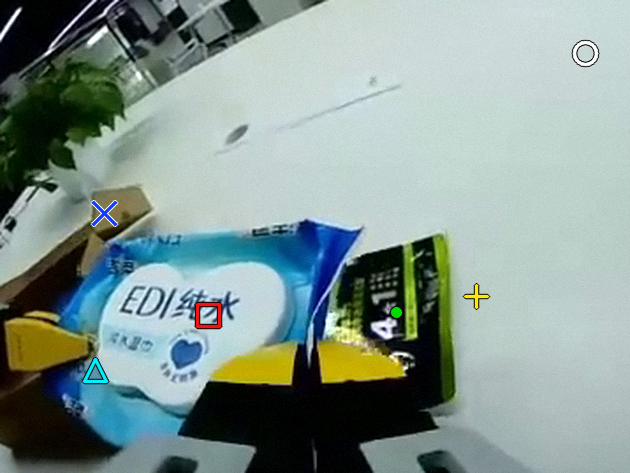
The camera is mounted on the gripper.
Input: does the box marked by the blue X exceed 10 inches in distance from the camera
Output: Yes
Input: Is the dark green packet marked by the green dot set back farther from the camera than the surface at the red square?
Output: Yes
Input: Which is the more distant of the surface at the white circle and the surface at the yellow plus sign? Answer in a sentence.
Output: For the surface at the white circle versus the surface at the yellow plus sign, the deeper object is the surface at the white circle.
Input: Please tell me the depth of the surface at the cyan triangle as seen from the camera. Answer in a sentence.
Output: Along the camera's viewing axis, the surface at the cyan triangle is 6.2 inches out.
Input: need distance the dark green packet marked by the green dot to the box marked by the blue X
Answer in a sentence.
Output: In the real scene, the dark green packet marked by the green dot and the box marked by the blue X are separated by 11.9 inches, point to point.
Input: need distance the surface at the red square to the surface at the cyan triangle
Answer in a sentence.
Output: A string stretched from the surface at the red square to the surface at the cyan triangle would measure 3.0 inches.
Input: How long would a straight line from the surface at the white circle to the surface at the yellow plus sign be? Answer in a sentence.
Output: The surface at the white circle and the surface at the yellow plus sign sit about 11.5 inches from each other.
